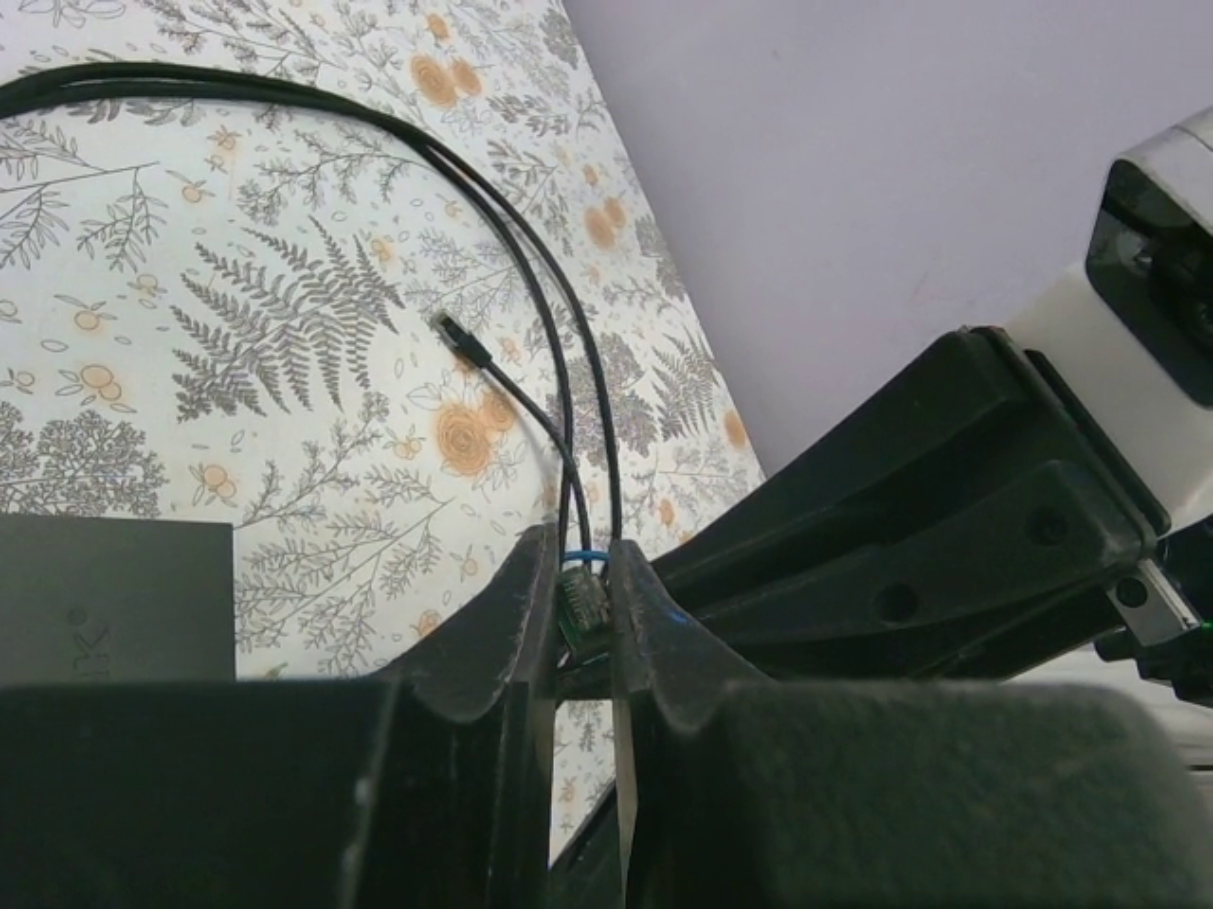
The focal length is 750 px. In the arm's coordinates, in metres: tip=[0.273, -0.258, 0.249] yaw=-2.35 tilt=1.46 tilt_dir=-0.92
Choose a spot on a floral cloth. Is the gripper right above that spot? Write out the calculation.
Floral cloth: pixel (224, 273)
Spot straight below the gripper: (121, 695)
Offset right in the image ≈ -0.014 m, after correcting for the viewing angle (in raw pixels, the point is right of the landing spot)
Offset up in the image ≈ 0.195 m
Image right, in the arm's axes = (cos(yaw), sin(yaw)) = (cos(-2.35), sin(-2.35)) = (-0.703, -0.711)
Image up, in the arm's axes = (-sin(yaw), cos(yaw)) = (0.711, -0.703)
Move = offset right * image right + offset up * image up = -0.014 * (-0.703, -0.711) + 0.195 * (0.711, -0.703) = (0.148, -0.127) m
New position = tip + move = (0.273, -0.258) + (0.148, -0.127) = (0.421, -0.385) m
Distance to move = sqrt(0.148^2 + (-0.127)^2) = 0.195 m
Lined up (within 0.02 m)? 0.195 >= 0.02, so no
